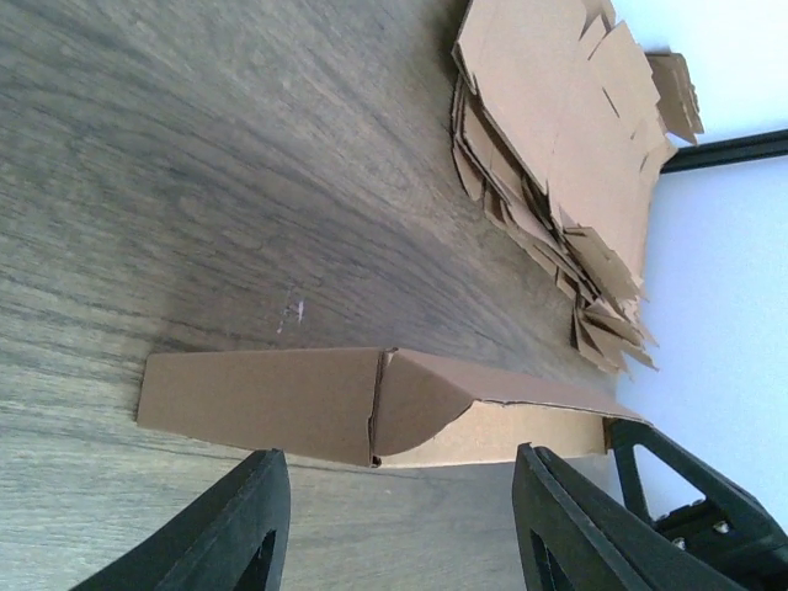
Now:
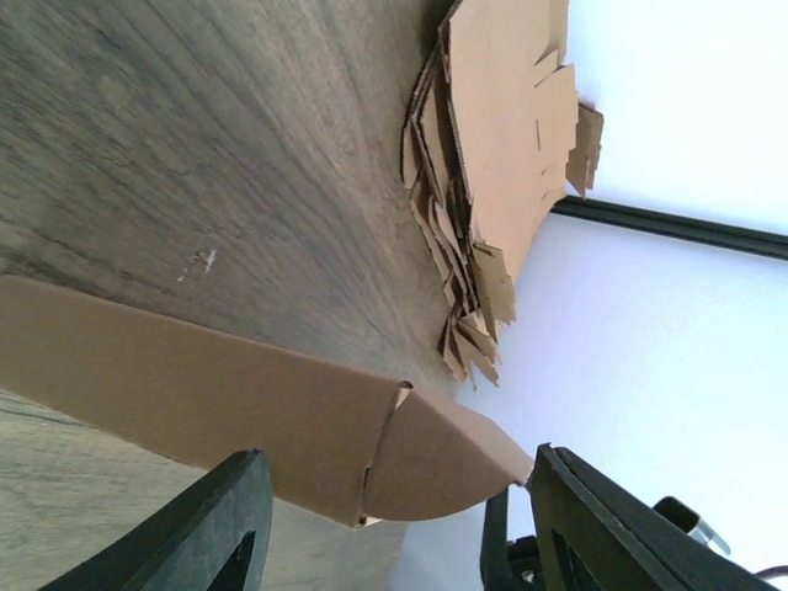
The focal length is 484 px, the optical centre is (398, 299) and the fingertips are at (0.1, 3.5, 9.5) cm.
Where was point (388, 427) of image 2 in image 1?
[381, 384]
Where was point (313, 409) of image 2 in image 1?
[327, 385]
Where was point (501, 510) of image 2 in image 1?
[634, 478]
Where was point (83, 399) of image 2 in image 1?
[203, 424]
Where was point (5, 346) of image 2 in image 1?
[157, 401]
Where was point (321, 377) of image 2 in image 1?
[332, 359]
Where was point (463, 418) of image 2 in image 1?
[443, 364]
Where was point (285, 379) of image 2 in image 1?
[309, 369]
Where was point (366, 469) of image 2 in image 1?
[368, 419]
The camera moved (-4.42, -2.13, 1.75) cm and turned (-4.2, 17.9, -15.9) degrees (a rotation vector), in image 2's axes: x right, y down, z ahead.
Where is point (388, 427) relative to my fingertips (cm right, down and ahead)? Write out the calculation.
In image 1: (381, 384)
Lens distortion: small
Corrected for the turn = (381, 384) rotated by (4.2, -17.9, 15.9) degrees = (206, 322)
Parallax in x = 206 - 388 = -182 px
Pixels from centre = 206 - 398 = -192 px
Depth = (focal length * move right - pixels from centre * move ahead) / parallax = (484 * (-4.42) - (-192) * 1.75) / (-182) = (-2139.28 - (-336)) / (-182) = -1803.28 / (-182) = 9.9 cm
Right of the camera = (x - centre x) * depth / focal length = (388 - 398) * 9.9 / 484 = -0.2 cm
Down from the camera = (y - centre y) * depth / focal length = (427 - 299) * 9.9 / 484 = 2.6 cm
From the fingertips = (right, down, depth) - fingertips = (-0.2, 2.6, 9.9) - (0.1, 3.5, 9.5) = (-0.3, -0.9, 0.4) cm
Is that point where the fingertips would close? maybe
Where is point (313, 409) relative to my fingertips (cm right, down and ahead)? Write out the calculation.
In image 1: (327, 385)
Lens distortion: small
Corrected for the turn = (327, 385) rotated by (4.2, -17.9, 15.9) degrees = (144, 309)
Parallax in x = 144 - 313 = -169 px
Pixels from centre = 144 - 398 = -254 px
Depth = (focal length * move right - pixels from centre * move ahead) / parallax = (484 * (-4.42) - (-254) * 1.75) / (-169) = (-2139.28 - (-444.5)) / (-169) = -1694.78 / (-169) = 10.0 cm
Right of the camera = (x - centre x) * depth / focal length = (313 - 398) * 10.0 / 484 = -1.8 cm
Down from the camera = (y - centre y) * depth / focal length = (409 - 299) * 10.0 / 484 = 2.3 cm
From the fingertips = (right, down, depth) - fingertips = (-1.8, 2.3, 10.0) - (0.1, 3.5, 9.5) = (-1.9, -1.2, 0.5) cm
Is that point where the fingertips would close? maybe
